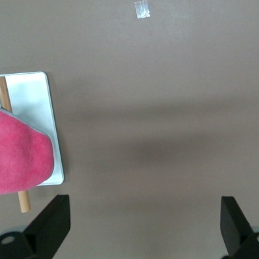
To point my fingers straight at the small pale scrap at (142, 10), up or down in my image? Answer: up
lateral delta fingertips to the small pale scrap at (142, 10) Answer: left 28mm
How far ahead of the fingertips is the small pale scrap at (142, 10), measured along the gripper's pointing direction? Answer: 326mm
